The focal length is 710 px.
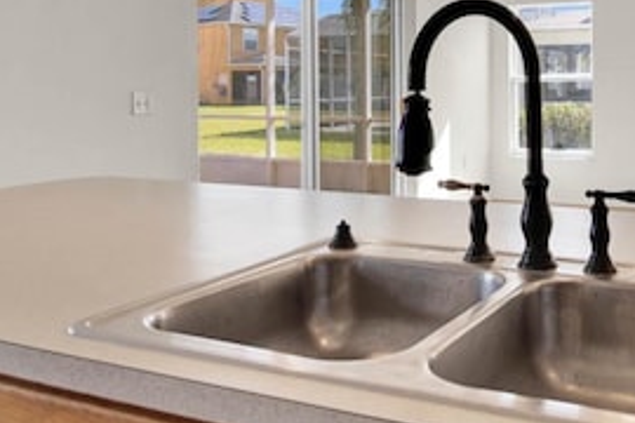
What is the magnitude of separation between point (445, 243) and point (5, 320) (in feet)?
2.12

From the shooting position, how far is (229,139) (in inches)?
177

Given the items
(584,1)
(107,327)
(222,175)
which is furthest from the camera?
(584,1)

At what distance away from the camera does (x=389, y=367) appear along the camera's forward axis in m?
0.75

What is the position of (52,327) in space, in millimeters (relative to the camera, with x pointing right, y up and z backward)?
(-294, -127, -958)

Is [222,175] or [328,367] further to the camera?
[222,175]

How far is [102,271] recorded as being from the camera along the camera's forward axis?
1208 mm

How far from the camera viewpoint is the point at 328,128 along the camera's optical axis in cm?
506

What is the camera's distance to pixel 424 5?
5755 millimetres

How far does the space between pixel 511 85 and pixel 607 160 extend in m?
1.23

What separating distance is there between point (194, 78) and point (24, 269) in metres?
2.74

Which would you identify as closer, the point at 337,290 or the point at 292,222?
the point at 337,290

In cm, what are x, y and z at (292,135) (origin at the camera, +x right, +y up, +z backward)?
(-14, 51, -486)

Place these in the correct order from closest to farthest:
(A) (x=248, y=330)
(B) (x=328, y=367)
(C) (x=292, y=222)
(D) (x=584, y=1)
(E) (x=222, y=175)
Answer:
(B) (x=328, y=367), (A) (x=248, y=330), (C) (x=292, y=222), (E) (x=222, y=175), (D) (x=584, y=1)

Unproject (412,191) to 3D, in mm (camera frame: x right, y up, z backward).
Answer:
(788, 164, -5853)

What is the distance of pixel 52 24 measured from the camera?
129 inches

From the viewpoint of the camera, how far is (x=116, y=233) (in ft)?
4.88

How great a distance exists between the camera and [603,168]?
21.3ft

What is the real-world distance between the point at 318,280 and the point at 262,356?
1.44 feet

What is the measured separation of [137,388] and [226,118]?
3.66m

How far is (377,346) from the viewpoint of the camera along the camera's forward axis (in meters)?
1.21

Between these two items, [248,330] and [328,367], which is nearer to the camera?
[328,367]

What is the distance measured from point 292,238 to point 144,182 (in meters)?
0.97
